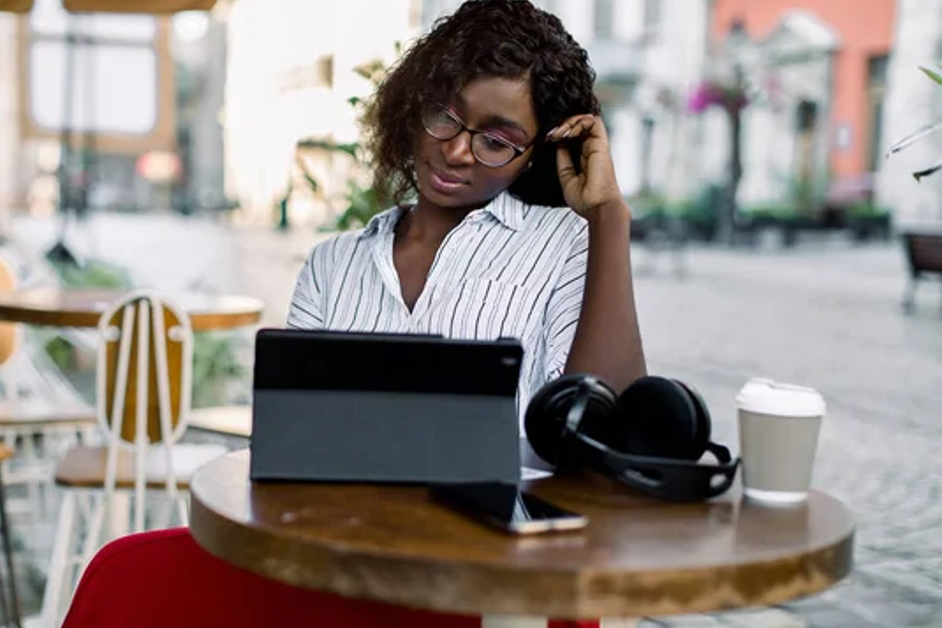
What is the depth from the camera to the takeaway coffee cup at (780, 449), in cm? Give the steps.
Opposite edges: (780, 382), (780, 505)
Physical size parallel to the image plane ≈ 12.5 cm
Size in pixels = 505 − 382 = 123 px
Focal length ≈ 1260 px
Distance from the camera = focal length × physical size / size in pixels = 1260 × 12.5 / 123 = 128.0 cm
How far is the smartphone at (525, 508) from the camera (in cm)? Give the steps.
Opposite edges: (430, 489), (587, 524)
Physical size parallel to the image plane ≈ 15.0 cm
Size in pixels = √((587 − 430)² + (524 − 489)²) = 161 px
Distance from the camera = focal length × physical size / size in pixels = 1260 × 15.0 / 161 = 117.4 cm
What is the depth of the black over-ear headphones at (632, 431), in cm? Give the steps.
Opposite edges: (528, 404), (739, 463)
Physical size parallel to the image plane ≈ 23.4 cm
Size in pixels = √((739 − 528)² + (463 − 404)²) = 219 px
Distance from the camera = focal length × physical size / size in pixels = 1260 × 23.4 / 219 = 134.6 cm
